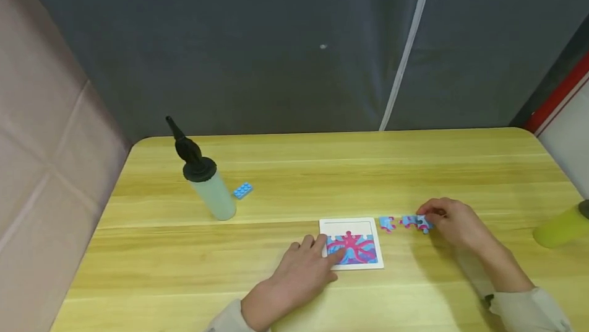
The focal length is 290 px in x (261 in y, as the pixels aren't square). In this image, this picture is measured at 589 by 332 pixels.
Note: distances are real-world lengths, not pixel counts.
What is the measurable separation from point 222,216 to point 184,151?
21.8cm

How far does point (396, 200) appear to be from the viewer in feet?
1.893

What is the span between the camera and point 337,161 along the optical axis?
644 millimetres

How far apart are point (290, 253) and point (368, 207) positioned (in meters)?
0.206

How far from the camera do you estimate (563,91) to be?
0.639m

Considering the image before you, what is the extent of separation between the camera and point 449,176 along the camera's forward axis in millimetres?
608

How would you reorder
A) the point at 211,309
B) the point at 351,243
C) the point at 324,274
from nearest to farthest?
1. the point at 324,274
2. the point at 211,309
3. the point at 351,243

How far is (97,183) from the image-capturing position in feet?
1.988

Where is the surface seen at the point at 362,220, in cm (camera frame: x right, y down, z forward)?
(13.4, 11.9, 55.7)

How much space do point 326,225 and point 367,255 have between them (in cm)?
9.8

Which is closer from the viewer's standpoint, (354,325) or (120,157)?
(354,325)

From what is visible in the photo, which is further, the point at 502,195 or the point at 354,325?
the point at 502,195

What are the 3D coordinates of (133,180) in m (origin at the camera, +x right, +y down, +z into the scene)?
(-0.342, 0.034, 0.637)

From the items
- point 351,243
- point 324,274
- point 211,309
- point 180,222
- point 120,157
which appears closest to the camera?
point 324,274

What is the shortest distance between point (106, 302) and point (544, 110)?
1.036 metres

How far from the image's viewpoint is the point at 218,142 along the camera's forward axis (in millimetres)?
708

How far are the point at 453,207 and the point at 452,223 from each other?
3.1 centimetres

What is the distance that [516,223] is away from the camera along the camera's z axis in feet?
1.759

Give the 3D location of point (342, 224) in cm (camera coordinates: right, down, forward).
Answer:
(9.4, 12.6, 55.4)

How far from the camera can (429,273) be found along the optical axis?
0.482 meters

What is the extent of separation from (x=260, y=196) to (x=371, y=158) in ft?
0.866

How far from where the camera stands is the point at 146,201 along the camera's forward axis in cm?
60.8

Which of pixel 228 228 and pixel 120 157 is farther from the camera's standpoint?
pixel 120 157
